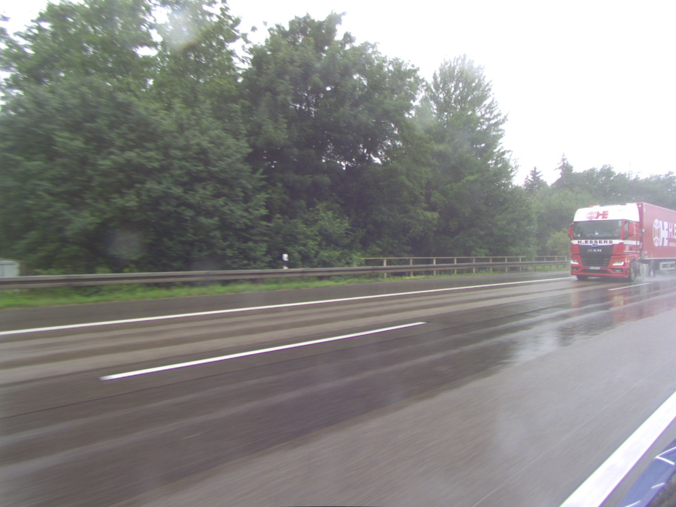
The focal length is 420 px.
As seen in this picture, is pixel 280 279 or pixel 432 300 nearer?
pixel 432 300

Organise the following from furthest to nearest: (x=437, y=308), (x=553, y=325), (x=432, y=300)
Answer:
(x=432, y=300) > (x=437, y=308) > (x=553, y=325)

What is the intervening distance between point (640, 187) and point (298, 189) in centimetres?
8212

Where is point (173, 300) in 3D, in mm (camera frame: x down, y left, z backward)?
(1252, 4600, -11653)

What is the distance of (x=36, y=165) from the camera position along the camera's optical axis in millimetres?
12334

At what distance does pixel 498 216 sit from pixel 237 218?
70.5ft

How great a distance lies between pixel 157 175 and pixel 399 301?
9.72 metres

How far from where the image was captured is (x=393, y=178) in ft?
77.6

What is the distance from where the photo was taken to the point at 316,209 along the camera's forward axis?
22.5 meters

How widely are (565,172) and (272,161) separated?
70.8 m

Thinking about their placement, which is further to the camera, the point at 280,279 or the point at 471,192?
the point at 471,192

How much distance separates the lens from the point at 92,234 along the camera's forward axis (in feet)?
48.8

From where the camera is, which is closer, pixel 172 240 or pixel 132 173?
pixel 132 173

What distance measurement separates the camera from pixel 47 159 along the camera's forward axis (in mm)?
13434

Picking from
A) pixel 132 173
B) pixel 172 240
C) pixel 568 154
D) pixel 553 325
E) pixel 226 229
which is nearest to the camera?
pixel 553 325

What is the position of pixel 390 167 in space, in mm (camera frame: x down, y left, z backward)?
(-4689, -2977, -23855)

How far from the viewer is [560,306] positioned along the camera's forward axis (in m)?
10.8

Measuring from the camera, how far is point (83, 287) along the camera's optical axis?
47.2 feet

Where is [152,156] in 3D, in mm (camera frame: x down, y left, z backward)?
(-3304, 6575, -14756)

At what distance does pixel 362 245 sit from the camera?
26.8 m

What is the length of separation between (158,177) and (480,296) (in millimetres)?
11699

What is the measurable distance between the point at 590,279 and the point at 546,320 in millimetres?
15429

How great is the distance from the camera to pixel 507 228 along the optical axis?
32006 mm
